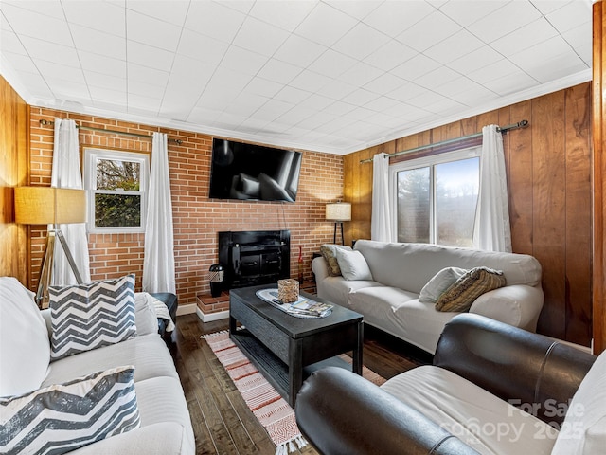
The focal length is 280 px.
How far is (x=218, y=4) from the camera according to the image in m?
1.60

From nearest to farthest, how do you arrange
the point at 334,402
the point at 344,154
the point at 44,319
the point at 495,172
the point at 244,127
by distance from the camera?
1. the point at 334,402
2. the point at 44,319
3. the point at 495,172
4. the point at 244,127
5. the point at 344,154

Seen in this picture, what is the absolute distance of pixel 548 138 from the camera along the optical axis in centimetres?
259

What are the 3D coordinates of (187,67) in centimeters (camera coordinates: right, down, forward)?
(-91, -126, 225)

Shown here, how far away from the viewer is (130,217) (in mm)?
3334

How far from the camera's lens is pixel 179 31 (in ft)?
5.98

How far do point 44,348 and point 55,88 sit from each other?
2.37m

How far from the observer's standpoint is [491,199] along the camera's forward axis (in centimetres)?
289

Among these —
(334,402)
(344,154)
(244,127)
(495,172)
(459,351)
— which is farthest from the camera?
(344,154)

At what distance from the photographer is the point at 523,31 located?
1849mm

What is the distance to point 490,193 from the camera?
2908 millimetres

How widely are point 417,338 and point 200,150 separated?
10.7 ft

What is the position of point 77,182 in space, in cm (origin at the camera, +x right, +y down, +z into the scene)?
(-233, -46, 294)

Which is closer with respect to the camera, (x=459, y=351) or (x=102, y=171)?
(x=459, y=351)

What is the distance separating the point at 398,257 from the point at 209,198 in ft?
8.20

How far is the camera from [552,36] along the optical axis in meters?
1.90

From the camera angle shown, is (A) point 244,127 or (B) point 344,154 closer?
(A) point 244,127

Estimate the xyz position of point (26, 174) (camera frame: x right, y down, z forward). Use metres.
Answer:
(-2.64, -0.50, 2.72)

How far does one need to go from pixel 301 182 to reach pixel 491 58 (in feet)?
9.39

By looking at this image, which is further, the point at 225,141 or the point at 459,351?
the point at 225,141

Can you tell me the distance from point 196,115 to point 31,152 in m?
1.62

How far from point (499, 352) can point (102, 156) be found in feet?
12.8

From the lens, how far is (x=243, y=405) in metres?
1.84
